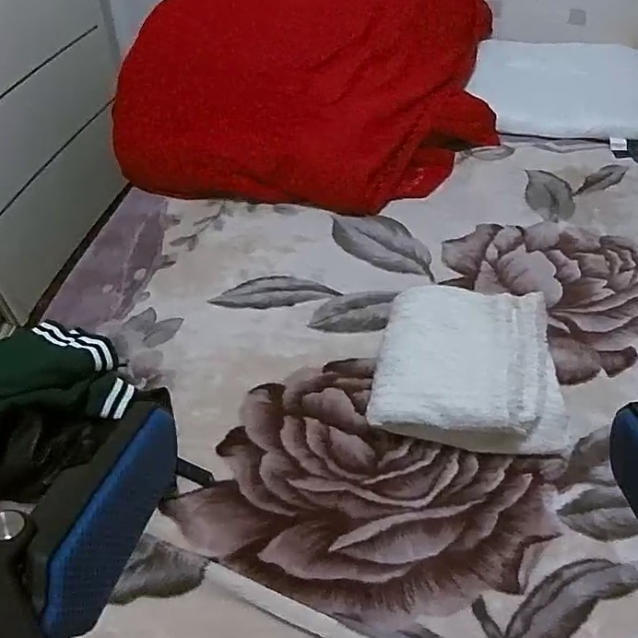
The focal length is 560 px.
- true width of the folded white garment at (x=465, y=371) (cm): 22
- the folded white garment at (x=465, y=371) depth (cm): 64
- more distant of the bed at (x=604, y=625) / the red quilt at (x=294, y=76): red quilt
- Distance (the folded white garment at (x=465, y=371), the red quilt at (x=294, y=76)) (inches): 26
